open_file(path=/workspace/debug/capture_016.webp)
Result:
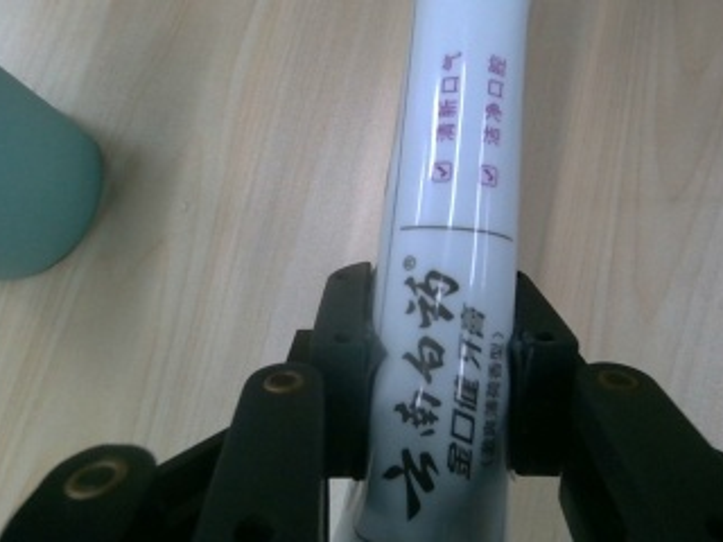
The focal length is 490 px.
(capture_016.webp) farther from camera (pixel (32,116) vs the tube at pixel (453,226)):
pixel (32,116)
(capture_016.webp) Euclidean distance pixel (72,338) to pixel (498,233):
0.165 m
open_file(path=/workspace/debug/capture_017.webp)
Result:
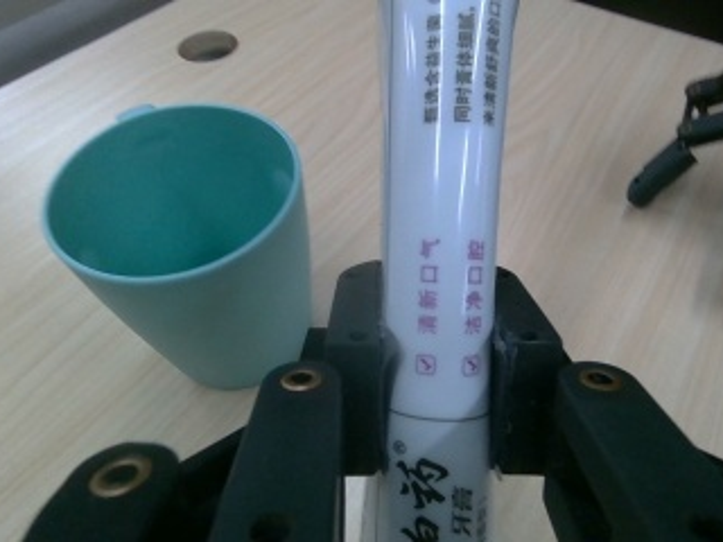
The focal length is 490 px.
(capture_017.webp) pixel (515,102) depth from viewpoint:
0.358 m
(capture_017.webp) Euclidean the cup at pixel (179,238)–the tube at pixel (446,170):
0.185 m
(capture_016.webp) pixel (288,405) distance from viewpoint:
0.066 m
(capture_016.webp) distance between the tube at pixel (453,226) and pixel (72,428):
0.164 m
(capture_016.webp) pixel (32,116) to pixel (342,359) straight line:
0.140 m
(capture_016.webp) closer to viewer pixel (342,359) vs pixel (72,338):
pixel (342,359)
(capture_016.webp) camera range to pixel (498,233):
0.077 m
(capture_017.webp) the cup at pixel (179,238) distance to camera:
0.233 m
